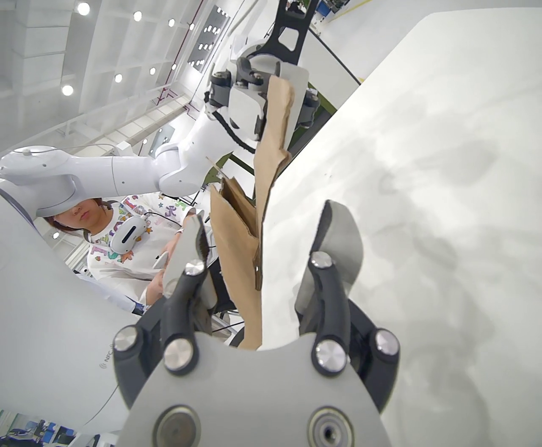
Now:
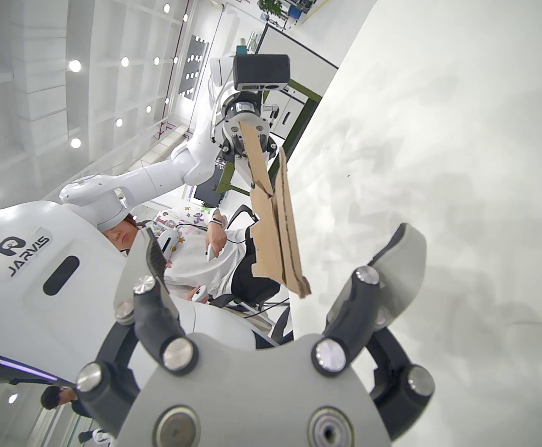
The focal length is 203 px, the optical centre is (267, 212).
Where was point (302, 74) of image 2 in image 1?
[320, 78]
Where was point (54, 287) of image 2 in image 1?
out of view
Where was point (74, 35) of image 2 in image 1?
out of view
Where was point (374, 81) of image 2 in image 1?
[405, 117]
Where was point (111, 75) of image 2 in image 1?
[120, 27]
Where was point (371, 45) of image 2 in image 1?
[409, 70]
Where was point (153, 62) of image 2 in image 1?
[168, 22]
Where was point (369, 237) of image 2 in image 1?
hidden
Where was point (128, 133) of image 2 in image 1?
[126, 92]
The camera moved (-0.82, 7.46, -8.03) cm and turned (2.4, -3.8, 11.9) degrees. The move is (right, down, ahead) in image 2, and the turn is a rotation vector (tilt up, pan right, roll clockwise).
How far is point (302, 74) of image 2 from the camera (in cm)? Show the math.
In image 1: (320, 78)
Lens distortion: small
Without the rotation = (320, 78) rotated by (-2.4, 3.8, -11.9) degrees = (305, 79)
Parallax in y = 79 - 74 = 5 px, too small to triangulate
Estimated depth ≈ 130.1 cm
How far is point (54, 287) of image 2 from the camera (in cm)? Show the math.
In image 1: out of view, so can't triangulate
Estimated depth ≈ 27.9 cm
